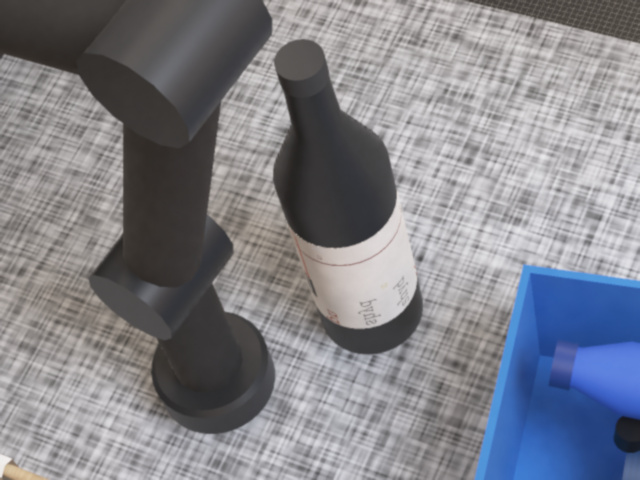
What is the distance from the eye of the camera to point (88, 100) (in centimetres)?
137.6

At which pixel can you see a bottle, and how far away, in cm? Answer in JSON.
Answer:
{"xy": [343, 212], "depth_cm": 105.2}

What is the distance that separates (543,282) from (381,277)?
11.0 cm

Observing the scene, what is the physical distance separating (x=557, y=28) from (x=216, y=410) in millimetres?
421

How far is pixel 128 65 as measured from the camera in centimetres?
75.7

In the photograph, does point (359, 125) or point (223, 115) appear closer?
point (359, 125)

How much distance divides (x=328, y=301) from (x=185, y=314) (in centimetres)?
13.0

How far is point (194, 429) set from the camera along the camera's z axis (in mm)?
1194

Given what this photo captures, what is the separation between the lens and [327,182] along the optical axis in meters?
1.039

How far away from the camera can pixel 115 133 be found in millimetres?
1354

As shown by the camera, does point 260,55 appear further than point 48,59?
Yes

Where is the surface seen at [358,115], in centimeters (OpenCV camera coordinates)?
(3.0, -9.8, 132.3)

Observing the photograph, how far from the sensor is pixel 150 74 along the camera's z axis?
0.758 m

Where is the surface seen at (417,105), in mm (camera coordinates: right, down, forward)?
(76, -106, 1318)

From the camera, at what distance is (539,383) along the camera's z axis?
1174 mm

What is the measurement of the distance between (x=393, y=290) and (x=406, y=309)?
37 millimetres

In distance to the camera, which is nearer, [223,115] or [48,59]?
[48,59]

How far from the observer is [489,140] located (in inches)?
50.79
